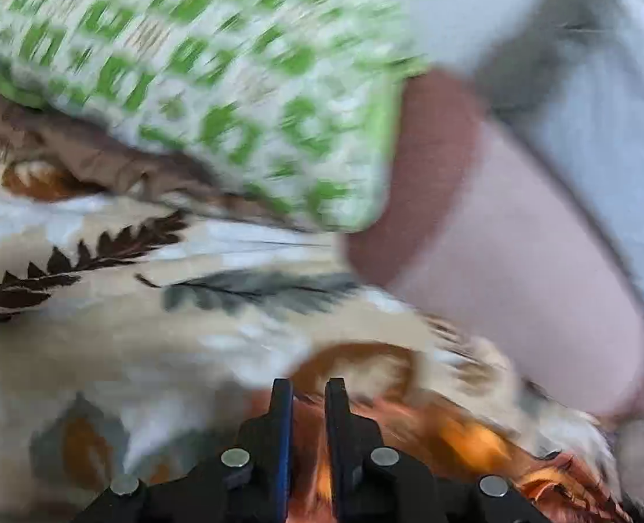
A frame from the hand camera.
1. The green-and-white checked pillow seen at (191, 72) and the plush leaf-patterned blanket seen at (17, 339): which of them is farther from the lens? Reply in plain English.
The farther one is the green-and-white checked pillow.
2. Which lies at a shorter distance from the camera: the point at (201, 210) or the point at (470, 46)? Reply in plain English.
Going with the point at (201, 210).
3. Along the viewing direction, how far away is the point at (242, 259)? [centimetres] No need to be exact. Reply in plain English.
Roughly 26 cm.
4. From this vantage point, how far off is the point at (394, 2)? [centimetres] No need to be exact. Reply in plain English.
32 cm or so.
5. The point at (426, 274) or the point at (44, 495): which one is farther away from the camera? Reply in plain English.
The point at (426, 274) is the more distant one.
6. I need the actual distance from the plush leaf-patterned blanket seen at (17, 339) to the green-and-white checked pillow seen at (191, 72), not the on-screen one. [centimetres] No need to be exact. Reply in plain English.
Straight line: 21 cm.
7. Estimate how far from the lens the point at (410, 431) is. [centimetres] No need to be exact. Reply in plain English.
Depth: 24 cm.
